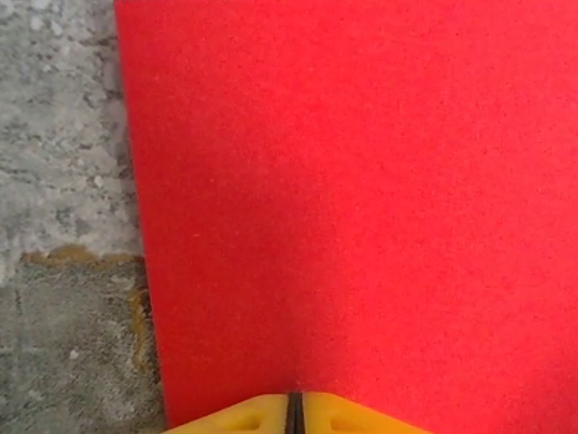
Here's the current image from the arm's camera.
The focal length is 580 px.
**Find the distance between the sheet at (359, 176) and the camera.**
Roughly 8.8 centimetres from the viewpoint.

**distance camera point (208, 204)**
That's 7.7 centimetres.

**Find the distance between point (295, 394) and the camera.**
About 8.9 centimetres from the camera.

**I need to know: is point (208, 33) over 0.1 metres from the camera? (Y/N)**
N

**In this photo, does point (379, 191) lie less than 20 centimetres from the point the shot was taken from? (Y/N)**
Y

